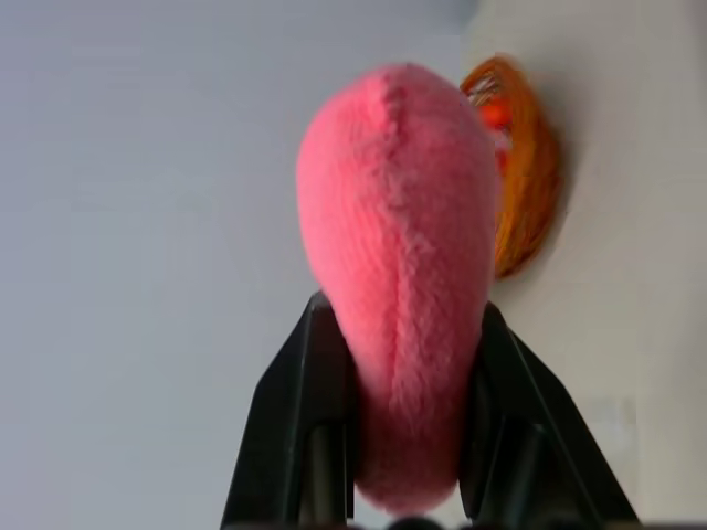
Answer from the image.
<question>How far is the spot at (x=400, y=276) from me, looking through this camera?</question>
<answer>6.0 centimetres</answer>
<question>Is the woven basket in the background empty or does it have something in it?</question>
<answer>It has some things in it, including something bright orange-red.</answer>
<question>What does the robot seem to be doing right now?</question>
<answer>It seems to be picking up or moving a soft pink object with its gripper.</answer>
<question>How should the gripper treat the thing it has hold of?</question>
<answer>Squeeze it gently, since it looks soft and fuzzy and could be squashed.</answer>
